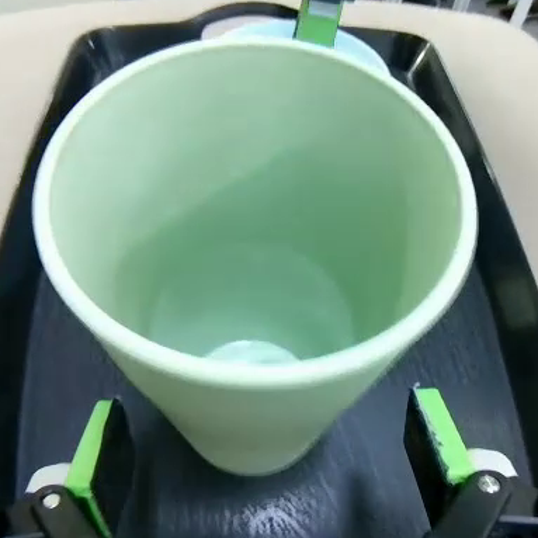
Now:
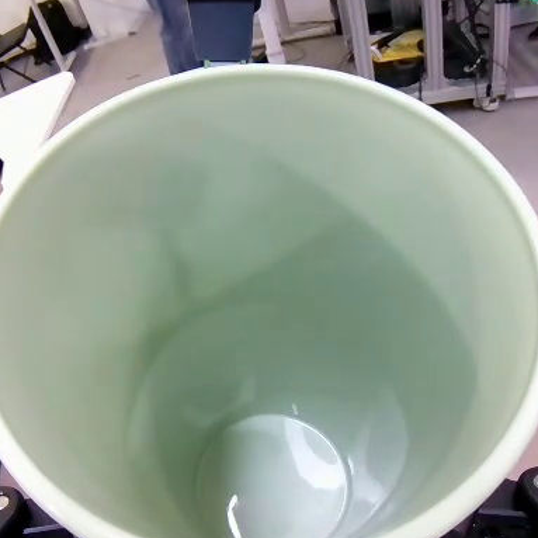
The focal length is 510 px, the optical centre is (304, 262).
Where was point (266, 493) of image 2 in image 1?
out of view
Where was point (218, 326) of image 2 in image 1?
out of view
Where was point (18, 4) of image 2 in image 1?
out of view
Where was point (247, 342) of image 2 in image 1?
out of view
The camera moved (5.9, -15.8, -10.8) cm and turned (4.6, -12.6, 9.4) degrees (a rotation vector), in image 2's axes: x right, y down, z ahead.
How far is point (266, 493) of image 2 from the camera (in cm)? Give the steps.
In image 1: out of view, so can't triangulate
Depth by eye ≈ 16.7 cm
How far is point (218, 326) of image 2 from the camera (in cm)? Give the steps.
In image 1: out of view, so can't triangulate
Depth by eye ≈ 15.6 cm
